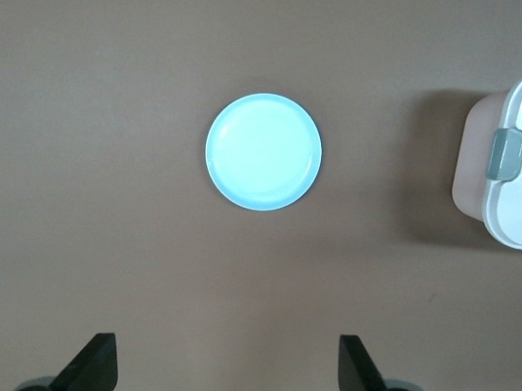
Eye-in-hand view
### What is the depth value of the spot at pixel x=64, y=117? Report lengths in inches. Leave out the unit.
23.8

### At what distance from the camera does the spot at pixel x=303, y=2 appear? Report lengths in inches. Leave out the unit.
23.4

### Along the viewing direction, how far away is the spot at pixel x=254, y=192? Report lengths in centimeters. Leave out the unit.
62.6

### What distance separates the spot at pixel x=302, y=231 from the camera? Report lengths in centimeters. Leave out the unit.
64.4

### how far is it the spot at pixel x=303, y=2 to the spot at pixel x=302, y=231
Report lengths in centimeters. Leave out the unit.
36.1

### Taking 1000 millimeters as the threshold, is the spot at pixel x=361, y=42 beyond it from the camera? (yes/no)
no

